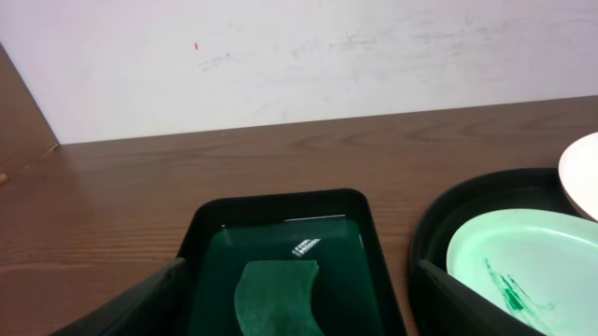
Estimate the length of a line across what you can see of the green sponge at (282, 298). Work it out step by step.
Real span ~ 6.3 cm
Edges: (234, 298), (310, 298)
Span in pixels = 310 - 234 = 76 px
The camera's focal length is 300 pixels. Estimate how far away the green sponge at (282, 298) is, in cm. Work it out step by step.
Distance = focal length * real span / span in pixels = 300 * 6.3 / 76 = 24.9 cm
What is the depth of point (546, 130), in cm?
48.9
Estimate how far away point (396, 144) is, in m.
0.50
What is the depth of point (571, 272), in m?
0.26
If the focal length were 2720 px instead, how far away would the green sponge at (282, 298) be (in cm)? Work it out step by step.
Distance = focal length * real span / span in pixels = 2720 * 6.3 / 76 = 225.5 cm
